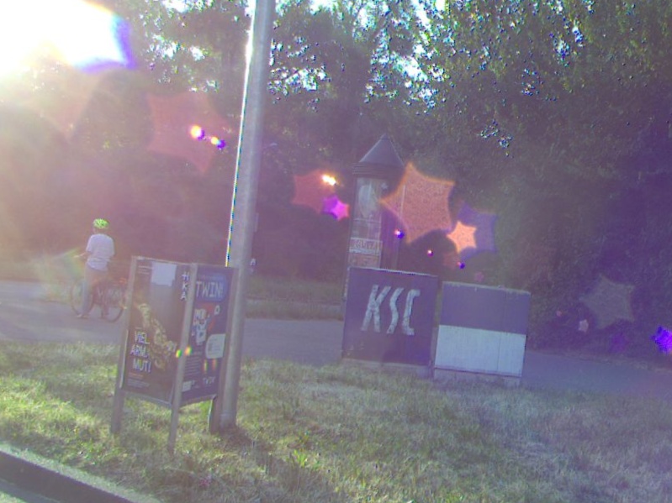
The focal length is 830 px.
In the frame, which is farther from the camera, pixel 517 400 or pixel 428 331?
pixel 428 331

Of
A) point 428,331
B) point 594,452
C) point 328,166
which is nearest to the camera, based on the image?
point 594,452

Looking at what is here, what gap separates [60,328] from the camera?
45.7 feet

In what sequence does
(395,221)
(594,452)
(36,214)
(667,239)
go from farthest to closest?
(36,214), (395,221), (667,239), (594,452)

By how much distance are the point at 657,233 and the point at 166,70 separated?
34.5m

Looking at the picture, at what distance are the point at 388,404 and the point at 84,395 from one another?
8.43ft

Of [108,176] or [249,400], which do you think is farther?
[108,176]

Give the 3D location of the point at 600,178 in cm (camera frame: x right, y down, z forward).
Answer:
(502, -138, 1529)

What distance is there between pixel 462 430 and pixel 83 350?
528 cm

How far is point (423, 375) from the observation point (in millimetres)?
10536

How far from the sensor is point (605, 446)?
257 inches

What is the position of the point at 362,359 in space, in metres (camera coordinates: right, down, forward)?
(0.35, 1.32, 10.62)

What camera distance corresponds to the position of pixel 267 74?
622 cm

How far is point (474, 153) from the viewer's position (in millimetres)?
20425

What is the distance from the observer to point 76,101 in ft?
132

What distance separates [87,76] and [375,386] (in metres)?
37.7

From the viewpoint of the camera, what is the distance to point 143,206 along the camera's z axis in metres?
47.8

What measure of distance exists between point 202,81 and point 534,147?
129 ft

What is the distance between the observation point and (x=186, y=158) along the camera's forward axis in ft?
157

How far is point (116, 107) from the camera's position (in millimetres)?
43713

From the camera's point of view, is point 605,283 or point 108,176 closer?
point 605,283

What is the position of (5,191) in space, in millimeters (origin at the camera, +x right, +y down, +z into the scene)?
(-16833, -2907, 49183)

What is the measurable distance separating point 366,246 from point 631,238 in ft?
32.0
